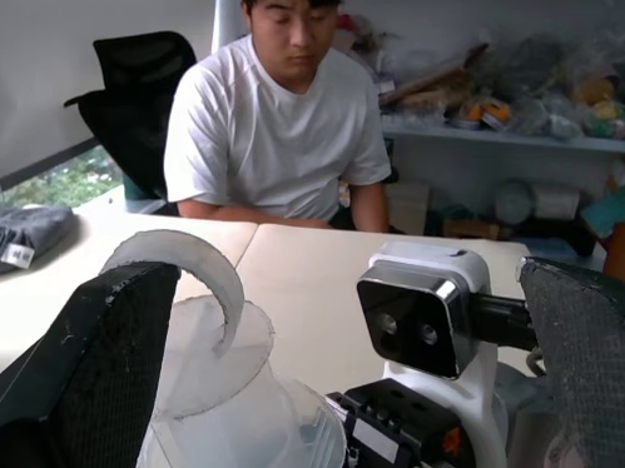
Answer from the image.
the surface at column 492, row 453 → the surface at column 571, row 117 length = 1.468 metres
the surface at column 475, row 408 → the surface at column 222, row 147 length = 0.822 metres
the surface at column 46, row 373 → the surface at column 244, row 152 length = 0.927 metres
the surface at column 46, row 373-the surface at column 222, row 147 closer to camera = the surface at column 46, row 373
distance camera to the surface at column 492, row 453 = 0.190 metres
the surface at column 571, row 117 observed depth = 1.423 metres
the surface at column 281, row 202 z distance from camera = 1.050 metres
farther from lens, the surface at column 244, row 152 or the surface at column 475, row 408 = the surface at column 244, row 152
